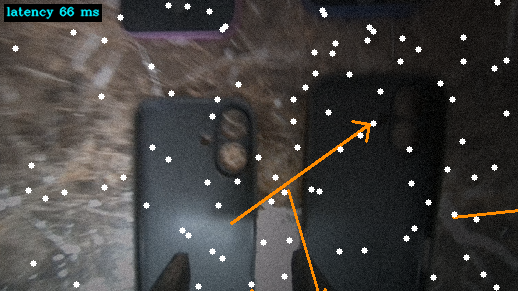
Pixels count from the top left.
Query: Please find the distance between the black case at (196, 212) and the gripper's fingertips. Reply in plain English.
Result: roughly 5 cm
